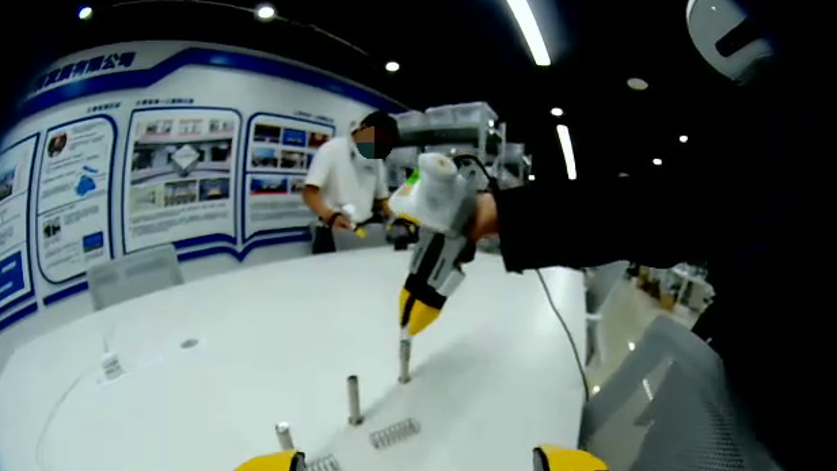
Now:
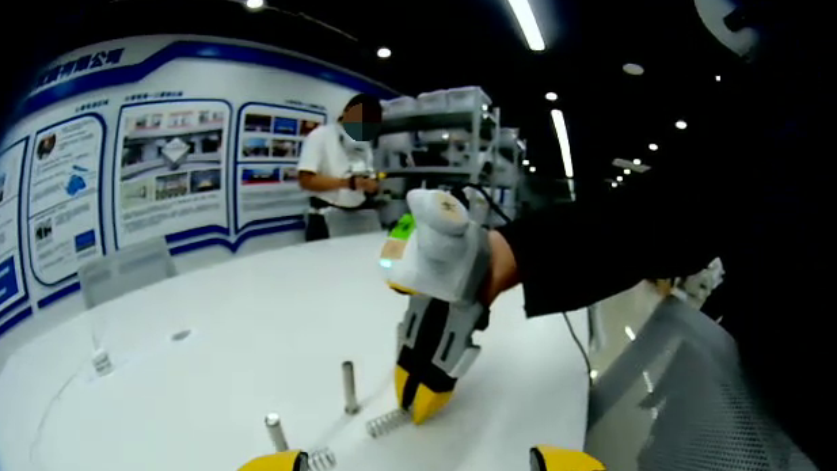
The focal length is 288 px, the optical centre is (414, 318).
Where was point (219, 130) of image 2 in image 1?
[228, 140]
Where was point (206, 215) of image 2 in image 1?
[214, 223]
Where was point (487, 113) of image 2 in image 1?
[493, 129]
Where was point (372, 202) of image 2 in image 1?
[379, 217]
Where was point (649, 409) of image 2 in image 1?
[640, 426]
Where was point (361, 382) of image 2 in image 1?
[365, 395]
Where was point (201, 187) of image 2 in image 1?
[210, 196]
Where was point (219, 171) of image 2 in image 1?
[228, 180]
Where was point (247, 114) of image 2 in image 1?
[257, 124]
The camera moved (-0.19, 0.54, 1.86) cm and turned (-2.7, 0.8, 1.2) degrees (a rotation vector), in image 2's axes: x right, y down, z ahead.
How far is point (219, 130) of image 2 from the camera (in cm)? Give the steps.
Match in image 1: (228, 140)
Lens distortion: too large to triangulate
Depth by eye: about 142.0 cm
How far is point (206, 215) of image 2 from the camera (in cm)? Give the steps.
Match in image 1: (214, 223)
Lens distortion: too large to triangulate
Depth by eye: about 161.8 cm
